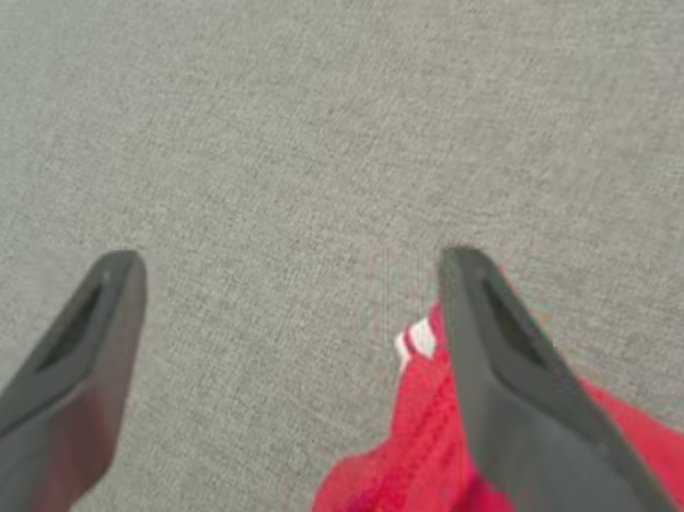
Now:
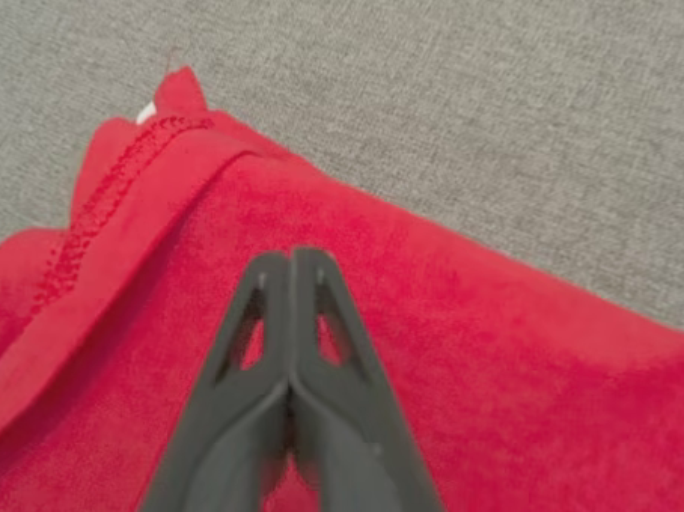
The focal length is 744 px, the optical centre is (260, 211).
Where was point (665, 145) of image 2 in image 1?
out of view
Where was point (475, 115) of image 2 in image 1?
out of view
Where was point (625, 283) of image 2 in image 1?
out of view
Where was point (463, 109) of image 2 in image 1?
out of view
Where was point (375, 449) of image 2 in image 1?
on the gripper
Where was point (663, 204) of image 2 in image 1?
out of view
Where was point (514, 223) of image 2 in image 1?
out of view
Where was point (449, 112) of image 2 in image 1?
out of view
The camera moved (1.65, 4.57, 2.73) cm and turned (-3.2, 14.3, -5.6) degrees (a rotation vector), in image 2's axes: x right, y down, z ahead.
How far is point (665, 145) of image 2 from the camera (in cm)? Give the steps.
Match in image 1: out of view, so can't triangulate
Depth by eye ≈ 16.6 cm
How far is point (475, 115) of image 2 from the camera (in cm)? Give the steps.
Match in image 1: out of view, so can't triangulate
Depth by eye ≈ 18.1 cm
